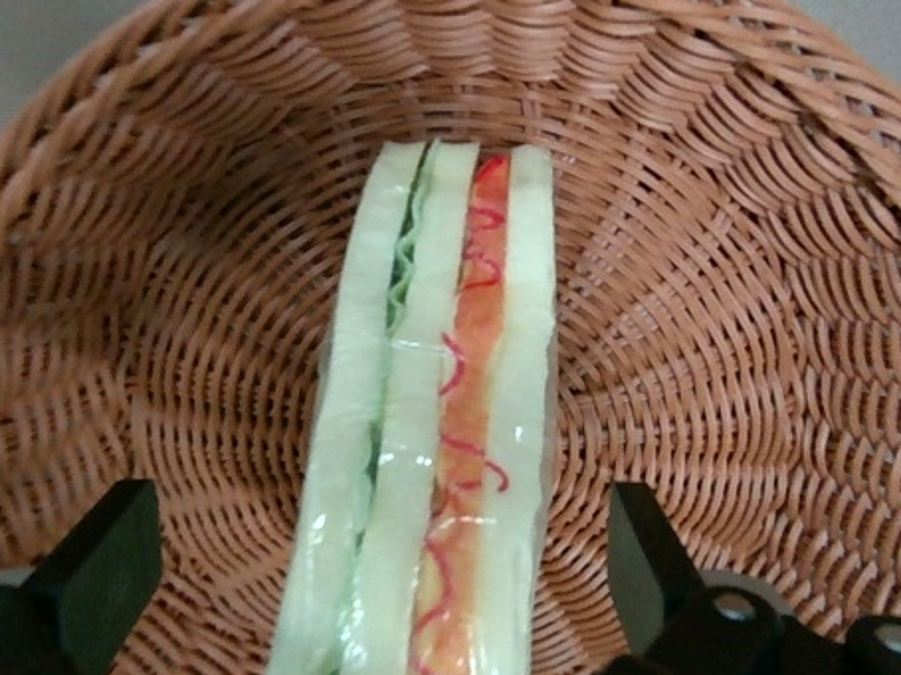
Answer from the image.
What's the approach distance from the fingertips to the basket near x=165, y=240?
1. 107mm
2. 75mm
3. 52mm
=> 2. 75mm
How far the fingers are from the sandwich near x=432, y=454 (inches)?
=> 0.5in
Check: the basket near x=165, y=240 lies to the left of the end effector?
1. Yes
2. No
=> 1. Yes
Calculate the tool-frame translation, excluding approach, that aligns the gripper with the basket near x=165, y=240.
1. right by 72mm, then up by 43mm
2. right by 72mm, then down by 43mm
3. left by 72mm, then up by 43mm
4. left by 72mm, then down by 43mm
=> 3. left by 72mm, then up by 43mm
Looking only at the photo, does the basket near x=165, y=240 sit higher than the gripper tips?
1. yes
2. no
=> 1. yes
